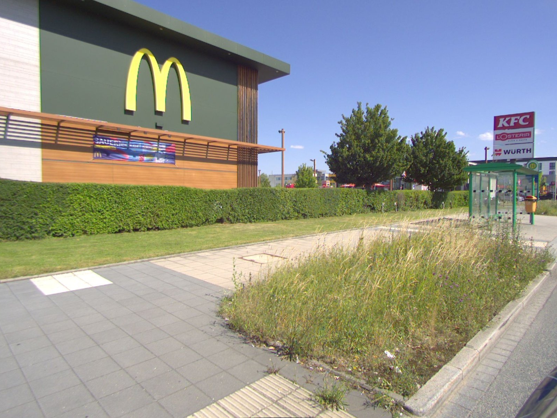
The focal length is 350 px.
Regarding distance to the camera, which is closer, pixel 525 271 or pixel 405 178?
pixel 525 271

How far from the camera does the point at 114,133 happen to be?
15930 millimetres

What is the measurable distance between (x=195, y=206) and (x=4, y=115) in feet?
26.9

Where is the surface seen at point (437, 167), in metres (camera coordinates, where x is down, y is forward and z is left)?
(-3.07, 26.61, -12.30)

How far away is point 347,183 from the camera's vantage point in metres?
23.2

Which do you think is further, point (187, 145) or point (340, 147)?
point (340, 147)

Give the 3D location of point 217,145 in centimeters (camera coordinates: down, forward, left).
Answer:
(-354, 1991, 352)

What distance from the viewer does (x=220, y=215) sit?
13011 millimetres

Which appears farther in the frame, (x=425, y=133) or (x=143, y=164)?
(x=425, y=133)

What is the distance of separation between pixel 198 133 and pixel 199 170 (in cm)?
195

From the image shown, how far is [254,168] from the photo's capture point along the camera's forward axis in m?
21.8

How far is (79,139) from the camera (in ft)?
48.9

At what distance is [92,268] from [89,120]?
10.2 m

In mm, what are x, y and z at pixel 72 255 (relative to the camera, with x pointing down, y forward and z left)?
(920, 7155, 4247)

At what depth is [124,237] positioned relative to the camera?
9.71m

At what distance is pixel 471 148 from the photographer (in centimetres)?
2796

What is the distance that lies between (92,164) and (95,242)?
7.92 m

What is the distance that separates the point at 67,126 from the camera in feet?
47.9

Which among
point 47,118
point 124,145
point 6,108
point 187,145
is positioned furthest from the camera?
point 187,145

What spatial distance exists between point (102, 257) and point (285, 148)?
1656cm

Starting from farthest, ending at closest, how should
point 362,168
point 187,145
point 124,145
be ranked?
point 362,168 > point 187,145 > point 124,145

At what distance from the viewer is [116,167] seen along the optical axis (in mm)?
16019

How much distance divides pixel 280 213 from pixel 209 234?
527 centimetres
